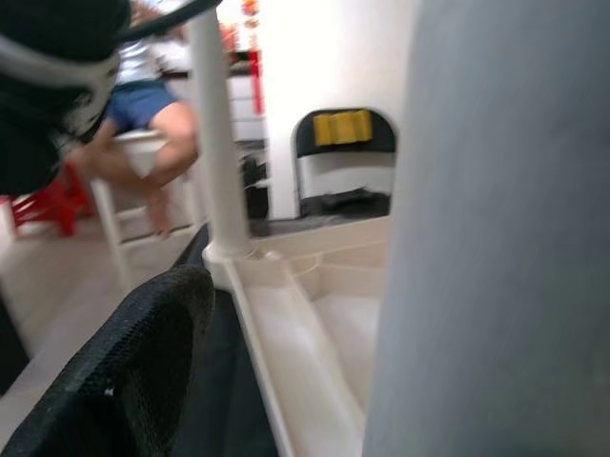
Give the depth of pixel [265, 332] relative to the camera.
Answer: 29.8 cm
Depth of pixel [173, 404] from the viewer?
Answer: 7.6 cm
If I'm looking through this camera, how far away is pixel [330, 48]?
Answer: 84.0 cm
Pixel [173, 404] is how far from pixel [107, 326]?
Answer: 2.1 cm
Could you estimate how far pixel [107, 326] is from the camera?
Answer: 7.0 cm
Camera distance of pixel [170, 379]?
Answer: 7.5 cm
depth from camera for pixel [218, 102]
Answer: 36.8 cm
